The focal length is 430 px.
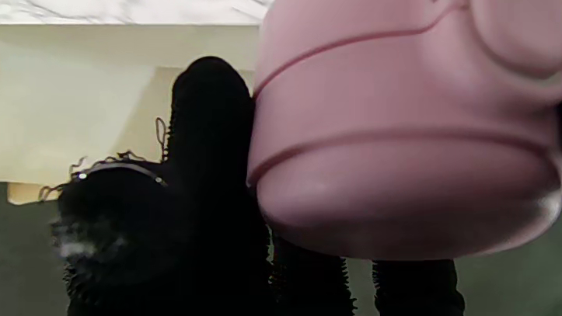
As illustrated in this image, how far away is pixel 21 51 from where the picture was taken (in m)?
0.449

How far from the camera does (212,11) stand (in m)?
0.381

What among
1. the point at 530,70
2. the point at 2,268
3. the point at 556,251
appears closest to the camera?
the point at 530,70

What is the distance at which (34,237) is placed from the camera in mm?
455

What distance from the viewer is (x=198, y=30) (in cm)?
50.3

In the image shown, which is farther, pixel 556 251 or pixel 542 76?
pixel 556 251

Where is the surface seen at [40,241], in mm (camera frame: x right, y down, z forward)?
(-243, 84, 456)

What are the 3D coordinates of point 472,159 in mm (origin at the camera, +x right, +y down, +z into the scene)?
(31, 0, 66)

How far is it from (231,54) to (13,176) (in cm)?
26.3

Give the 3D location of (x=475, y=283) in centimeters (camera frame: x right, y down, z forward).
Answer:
(29.1, 18.8, 62.3)

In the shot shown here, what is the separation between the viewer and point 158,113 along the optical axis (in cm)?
49.9

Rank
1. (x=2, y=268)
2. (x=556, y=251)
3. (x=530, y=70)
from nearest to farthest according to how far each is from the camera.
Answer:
(x=530, y=70) < (x=2, y=268) < (x=556, y=251)

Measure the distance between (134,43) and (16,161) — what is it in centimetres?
16.9

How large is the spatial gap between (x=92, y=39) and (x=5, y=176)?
163mm

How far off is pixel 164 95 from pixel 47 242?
196mm

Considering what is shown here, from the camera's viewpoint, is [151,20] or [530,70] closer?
[530,70]

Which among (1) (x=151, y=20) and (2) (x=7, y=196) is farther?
(2) (x=7, y=196)

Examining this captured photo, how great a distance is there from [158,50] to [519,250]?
60.6cm

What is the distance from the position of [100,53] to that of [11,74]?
0.086 m

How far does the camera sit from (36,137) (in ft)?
1.477

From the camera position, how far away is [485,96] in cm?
6.3

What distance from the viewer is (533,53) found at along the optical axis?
0.208 ft

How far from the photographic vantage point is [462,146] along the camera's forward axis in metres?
0.066
